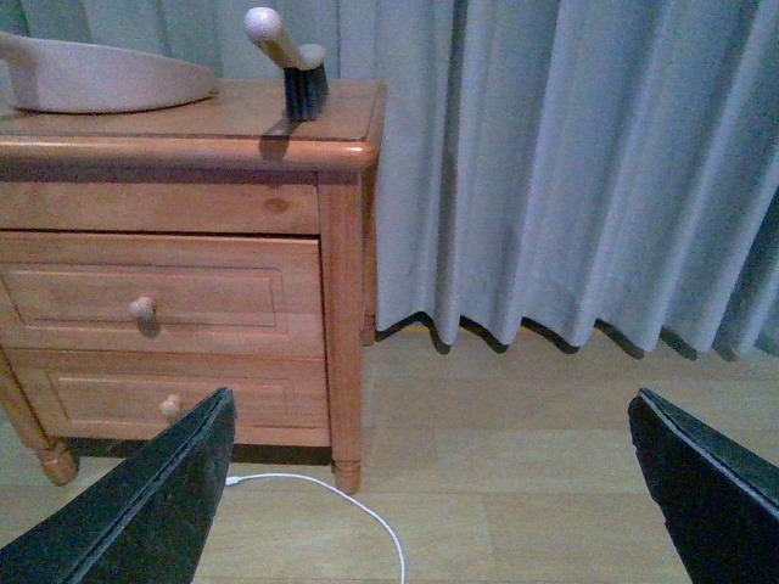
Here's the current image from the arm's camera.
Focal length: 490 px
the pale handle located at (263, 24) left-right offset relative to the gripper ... Left: 99 mm
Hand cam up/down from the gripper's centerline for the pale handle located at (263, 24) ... Up
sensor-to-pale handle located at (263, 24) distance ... 344 mm
